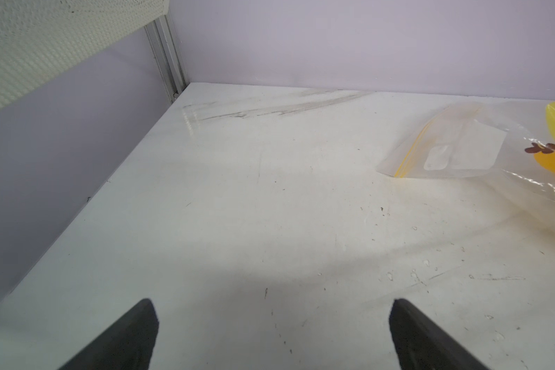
in-hand camera vertical offset from the gripper axis to the ziploc bag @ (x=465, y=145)	0.02 m up
sideways move to the ziploc bag	0.16 m right
TCP to the ziploc bag along tool axis	0.13 m
